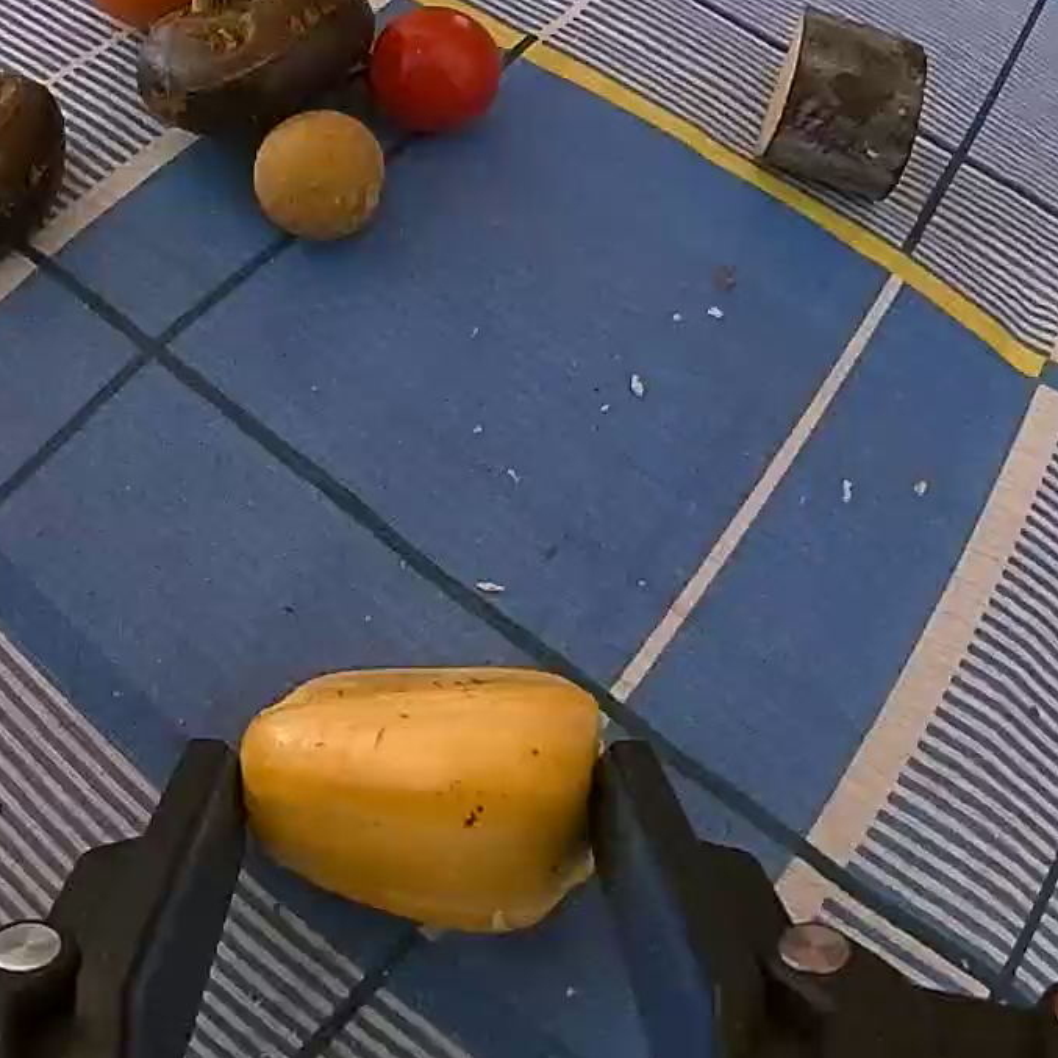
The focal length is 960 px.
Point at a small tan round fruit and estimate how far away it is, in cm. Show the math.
Location: (319, 166)
Endpoints: (253, 175), (382, 175)
Size in the image = 382 - 253 = 129 px
True size ≈ 2.3 cm
Distance from the camera = focal length × true size / size in the image = 960 × 2.3 / 129 = 17.1 cm
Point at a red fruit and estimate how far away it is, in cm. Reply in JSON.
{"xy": [432, 67], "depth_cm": 17.0}
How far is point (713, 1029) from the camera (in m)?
0.071
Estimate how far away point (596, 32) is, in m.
0.201
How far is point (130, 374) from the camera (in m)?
0.160
